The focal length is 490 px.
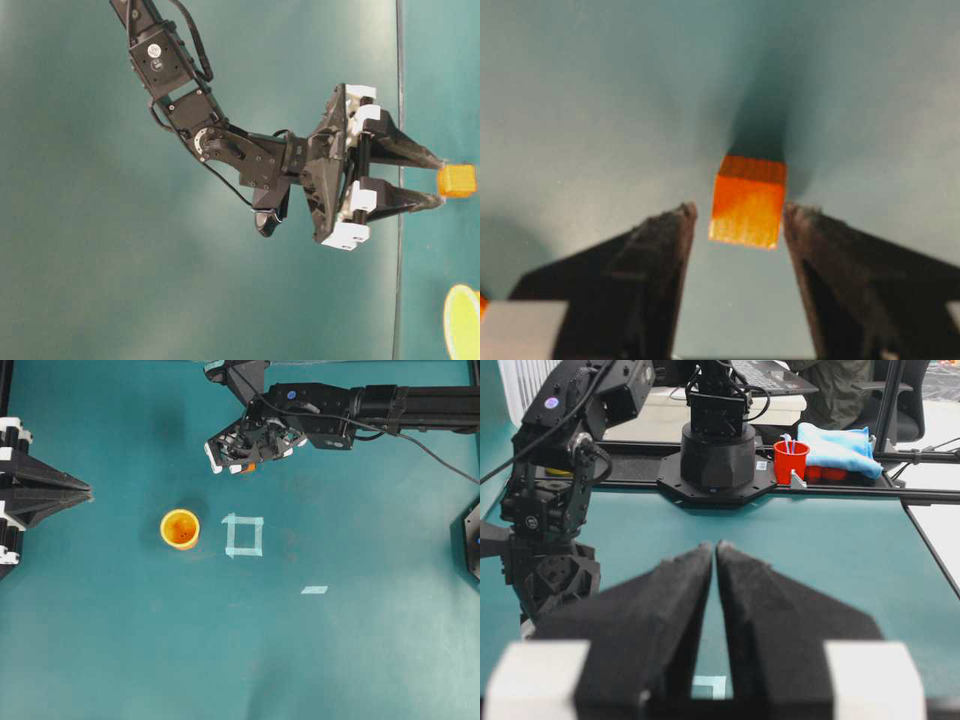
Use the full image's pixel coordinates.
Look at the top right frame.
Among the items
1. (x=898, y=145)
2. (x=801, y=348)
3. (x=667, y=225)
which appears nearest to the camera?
(x=667, y=225)

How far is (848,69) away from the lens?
151 millimetres

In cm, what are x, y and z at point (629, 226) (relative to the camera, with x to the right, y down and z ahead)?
(-3.3, 1.5, 18.5)

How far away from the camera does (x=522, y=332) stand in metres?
0.074

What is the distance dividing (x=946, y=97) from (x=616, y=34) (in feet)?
0.347

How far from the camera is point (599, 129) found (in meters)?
0.172

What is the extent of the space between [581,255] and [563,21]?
3.60 inches

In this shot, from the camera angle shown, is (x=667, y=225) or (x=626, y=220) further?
(x=626, y=220)

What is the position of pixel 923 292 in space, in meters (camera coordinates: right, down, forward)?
(0.035, 0.018, 0.084)

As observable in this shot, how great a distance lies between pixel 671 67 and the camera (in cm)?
16.0

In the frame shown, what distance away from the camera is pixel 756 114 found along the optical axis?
16.1 cm

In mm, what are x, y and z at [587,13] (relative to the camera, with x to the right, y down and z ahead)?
(-42, -56, 158)

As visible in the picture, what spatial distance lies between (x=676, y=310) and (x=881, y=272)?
0.193 feet

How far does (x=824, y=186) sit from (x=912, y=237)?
0.114 feet

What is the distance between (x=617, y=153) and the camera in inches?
6.85

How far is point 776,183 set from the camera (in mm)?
144

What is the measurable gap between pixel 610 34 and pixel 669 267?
0.278ft

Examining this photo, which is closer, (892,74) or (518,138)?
(892,74)

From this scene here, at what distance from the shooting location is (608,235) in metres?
0.187

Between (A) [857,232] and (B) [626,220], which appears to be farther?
(B) [626,220]

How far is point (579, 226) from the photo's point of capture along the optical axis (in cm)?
18.8

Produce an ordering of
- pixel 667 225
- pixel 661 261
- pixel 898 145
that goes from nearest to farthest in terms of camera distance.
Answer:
1. pixel 661 261
2. pixel 667 225
3. pixel 898 145

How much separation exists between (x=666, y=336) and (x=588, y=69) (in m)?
0.094
